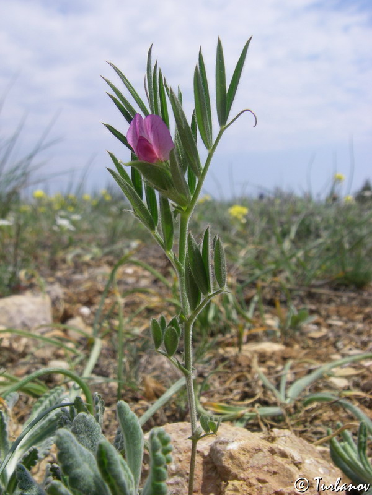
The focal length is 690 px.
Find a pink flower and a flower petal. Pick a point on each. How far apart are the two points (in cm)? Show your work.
Pink flower: pixel (150, 138), depth ≈ 18.7 cm
Flower petal: pixel (159, 136), depth ≈ 18.5 cm
Difference across the image ≈ 0.2 cm
Depth difference = 18.7 - 18.5 = 0.2 cm
Straight-line distance = √(difference across the image² + depth difference²) = √(0.2² + 0.2²) = 0.3 cm
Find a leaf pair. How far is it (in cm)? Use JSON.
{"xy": [221, 83], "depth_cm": 19.0}
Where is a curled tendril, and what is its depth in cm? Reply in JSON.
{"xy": [240, 114], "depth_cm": 18.9}
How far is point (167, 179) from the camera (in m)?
0.19
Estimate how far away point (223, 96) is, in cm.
19.0
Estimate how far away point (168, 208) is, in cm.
20.1
